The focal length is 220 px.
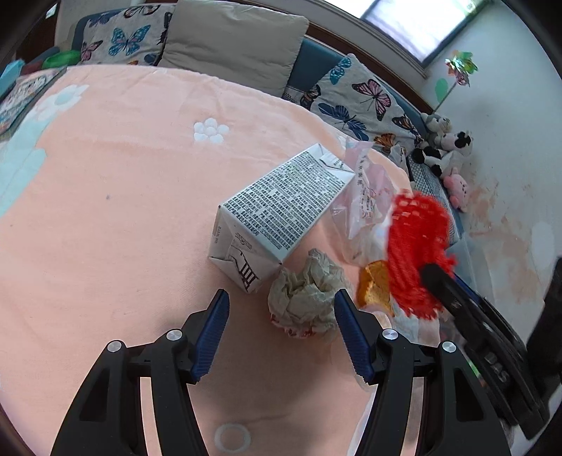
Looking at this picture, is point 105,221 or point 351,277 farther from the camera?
point 351,277

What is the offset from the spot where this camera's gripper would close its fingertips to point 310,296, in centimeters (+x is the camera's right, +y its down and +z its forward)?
(1.7, -0.3, -1.4)

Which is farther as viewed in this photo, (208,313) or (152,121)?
(152,121)

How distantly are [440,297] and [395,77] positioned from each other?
57.23 inches

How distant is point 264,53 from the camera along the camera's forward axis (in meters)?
0.616

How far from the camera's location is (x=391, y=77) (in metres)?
0.927

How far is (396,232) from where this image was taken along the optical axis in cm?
13.7

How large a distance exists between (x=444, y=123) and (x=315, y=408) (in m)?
1.385

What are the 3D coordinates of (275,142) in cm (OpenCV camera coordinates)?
(-0.6, -11.2, 23.4)

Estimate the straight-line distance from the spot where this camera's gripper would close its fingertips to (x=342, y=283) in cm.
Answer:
4.0

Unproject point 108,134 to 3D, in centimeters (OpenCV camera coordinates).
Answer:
(-17.4, -10.6, 14.8)

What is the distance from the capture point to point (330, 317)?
0.409 feet

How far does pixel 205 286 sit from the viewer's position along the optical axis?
0.455ft

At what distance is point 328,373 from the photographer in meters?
0.145

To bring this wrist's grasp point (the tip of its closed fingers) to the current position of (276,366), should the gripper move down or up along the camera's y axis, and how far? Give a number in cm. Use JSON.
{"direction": "down", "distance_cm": 5.5}

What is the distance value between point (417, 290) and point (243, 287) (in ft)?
0.415

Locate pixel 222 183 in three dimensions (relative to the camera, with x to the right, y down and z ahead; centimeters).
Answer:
(-5.1, -4.8, 18.0)

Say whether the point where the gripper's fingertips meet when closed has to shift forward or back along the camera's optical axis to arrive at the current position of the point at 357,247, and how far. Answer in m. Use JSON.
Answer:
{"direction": "forward", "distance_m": 0.044}

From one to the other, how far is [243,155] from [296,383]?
8.24 inches

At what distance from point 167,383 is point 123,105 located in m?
0.281

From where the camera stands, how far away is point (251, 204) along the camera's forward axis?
105 mm

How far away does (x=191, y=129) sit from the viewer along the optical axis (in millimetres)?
193

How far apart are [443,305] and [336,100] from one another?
3.038 ft

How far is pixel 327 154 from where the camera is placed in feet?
0.506

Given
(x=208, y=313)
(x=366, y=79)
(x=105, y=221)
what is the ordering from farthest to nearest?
(x=366, y=79), (x=105, y=221), (x=208, y=313)

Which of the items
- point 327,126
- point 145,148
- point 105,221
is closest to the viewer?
point 105,221

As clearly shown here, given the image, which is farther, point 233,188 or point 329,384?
point 233,188
